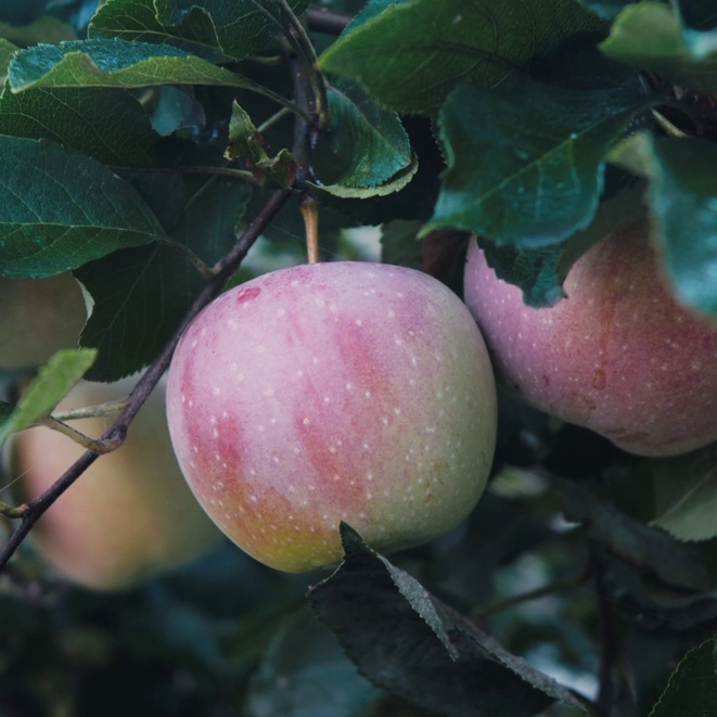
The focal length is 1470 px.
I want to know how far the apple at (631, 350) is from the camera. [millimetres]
308 millimetres
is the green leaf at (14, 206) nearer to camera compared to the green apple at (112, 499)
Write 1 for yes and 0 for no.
1
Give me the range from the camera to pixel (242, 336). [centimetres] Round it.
30 centimetres
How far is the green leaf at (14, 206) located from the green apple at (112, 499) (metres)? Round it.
0.16 metres
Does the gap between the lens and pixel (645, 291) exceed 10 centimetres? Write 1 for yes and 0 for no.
1
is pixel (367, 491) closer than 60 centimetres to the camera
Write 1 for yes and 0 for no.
1
